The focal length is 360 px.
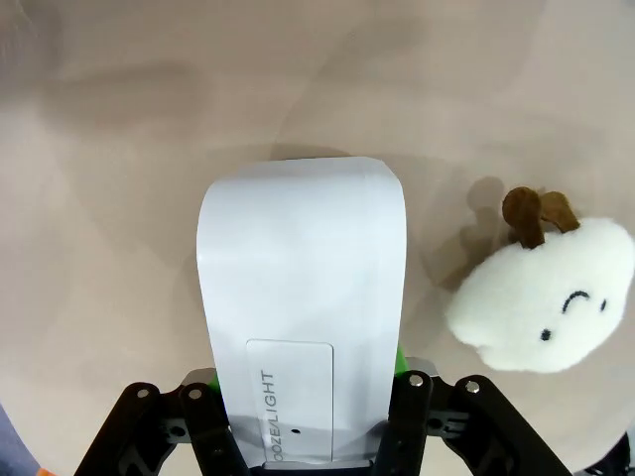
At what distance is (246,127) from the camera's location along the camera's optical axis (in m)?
0.133

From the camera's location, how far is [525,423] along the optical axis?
0.262ft

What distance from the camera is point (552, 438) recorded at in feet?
0.737

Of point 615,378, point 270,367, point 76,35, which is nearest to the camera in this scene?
point 270,367

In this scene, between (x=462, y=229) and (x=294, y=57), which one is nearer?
(x=294, y=57)

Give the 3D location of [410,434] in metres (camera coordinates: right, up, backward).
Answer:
(0.024, -0.050, -0.082)

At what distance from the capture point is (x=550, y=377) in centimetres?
19.4

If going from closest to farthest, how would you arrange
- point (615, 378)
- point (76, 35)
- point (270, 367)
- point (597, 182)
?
point (270, 367) → point (76, 35) → point (597, 182) → point (615, 378)

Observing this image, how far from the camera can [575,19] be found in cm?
11.9

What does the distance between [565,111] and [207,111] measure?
0.533ft

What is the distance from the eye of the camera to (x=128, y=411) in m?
0.088

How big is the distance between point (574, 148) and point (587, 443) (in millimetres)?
299

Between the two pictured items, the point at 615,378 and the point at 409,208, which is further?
the point at 615,378

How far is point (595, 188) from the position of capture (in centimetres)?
15.1

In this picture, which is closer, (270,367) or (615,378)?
(270,367)

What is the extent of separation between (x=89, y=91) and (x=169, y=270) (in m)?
0.087

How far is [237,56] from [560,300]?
157 millimetres

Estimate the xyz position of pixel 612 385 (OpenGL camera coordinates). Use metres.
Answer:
(0.249, -0.120, -0.212)

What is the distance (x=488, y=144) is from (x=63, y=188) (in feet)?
0.626

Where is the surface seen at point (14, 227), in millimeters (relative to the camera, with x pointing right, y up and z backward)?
(-155, 8, -138)

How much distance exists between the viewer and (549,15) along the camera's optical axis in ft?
0.392

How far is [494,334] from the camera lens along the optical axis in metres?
0.131

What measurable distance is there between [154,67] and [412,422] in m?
0.153
